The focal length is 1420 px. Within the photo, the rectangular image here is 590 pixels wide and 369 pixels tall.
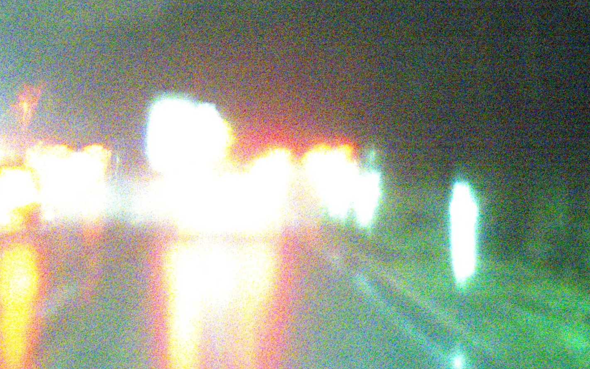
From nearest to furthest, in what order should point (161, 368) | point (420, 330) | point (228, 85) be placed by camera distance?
point (161, 368), point (420, 330), point (228, 85)

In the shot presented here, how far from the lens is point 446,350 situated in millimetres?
11519

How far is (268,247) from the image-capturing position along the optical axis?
23770mm

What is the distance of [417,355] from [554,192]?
70.3 feet

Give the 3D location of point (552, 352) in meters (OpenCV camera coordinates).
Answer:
(1.97, 1.28, 10.92)

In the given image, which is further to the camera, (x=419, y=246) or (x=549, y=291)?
(x=419, y=246)

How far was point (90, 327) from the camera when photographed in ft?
41.3

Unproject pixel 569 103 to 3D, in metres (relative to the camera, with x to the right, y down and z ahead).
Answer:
(6.18, -1.82, 32.16)

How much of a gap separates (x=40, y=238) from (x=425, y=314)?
1022 centimetres

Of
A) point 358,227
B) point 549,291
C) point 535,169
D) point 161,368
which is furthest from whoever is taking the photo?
point 535,169

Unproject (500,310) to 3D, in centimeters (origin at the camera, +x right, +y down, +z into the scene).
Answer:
(190, 115, 1316)

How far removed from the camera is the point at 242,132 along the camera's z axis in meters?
75.0

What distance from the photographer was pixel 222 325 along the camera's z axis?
23763mm

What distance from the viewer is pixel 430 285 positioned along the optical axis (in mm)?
16335

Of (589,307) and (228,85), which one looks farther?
(228,85)

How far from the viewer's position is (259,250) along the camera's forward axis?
23.7 metres

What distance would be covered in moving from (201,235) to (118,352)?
41.7 ft

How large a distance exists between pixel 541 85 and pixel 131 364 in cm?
2534

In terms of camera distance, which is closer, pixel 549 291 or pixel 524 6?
pixel 549 291

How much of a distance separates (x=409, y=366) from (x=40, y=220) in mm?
13356

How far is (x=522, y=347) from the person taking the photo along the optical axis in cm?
1124

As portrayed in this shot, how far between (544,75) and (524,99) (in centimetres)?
73

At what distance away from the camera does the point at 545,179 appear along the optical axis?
32.4 metres
